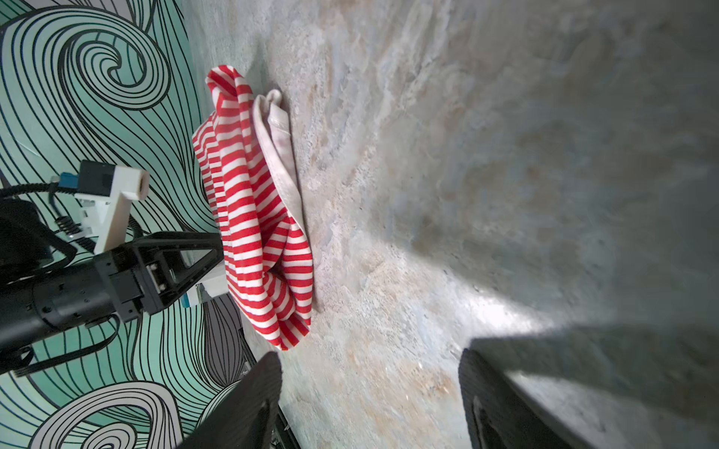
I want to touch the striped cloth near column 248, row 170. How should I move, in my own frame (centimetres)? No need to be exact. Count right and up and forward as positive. [-8, 4, 10]
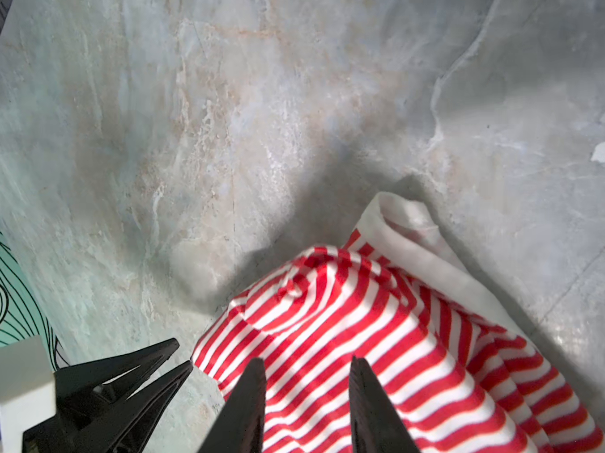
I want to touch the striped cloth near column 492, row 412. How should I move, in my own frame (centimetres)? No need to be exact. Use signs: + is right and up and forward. [7, -3, 0]
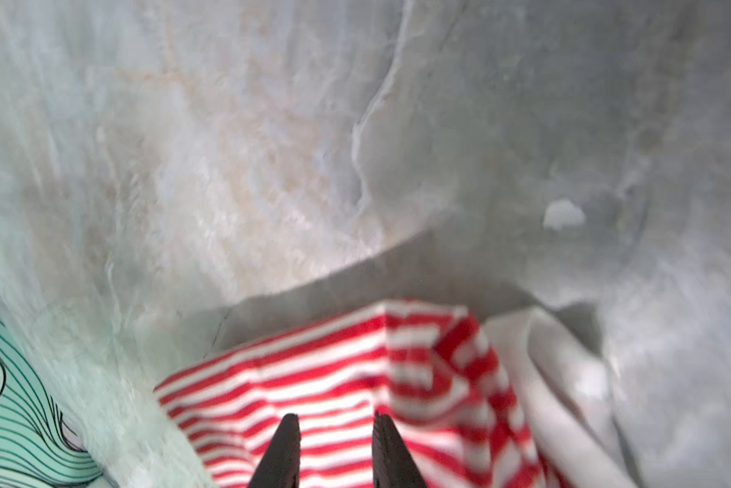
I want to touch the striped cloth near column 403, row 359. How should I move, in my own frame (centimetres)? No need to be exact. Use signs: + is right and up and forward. [2, 2, 1]
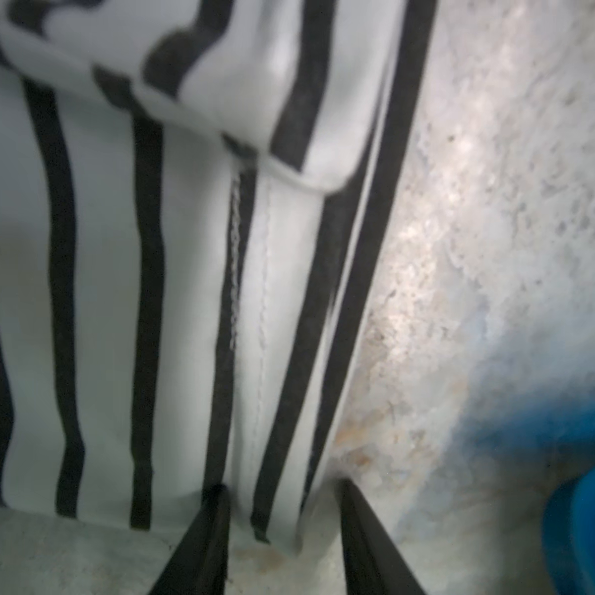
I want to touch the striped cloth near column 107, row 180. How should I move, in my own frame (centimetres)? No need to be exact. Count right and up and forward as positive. [-3, 8, 1]
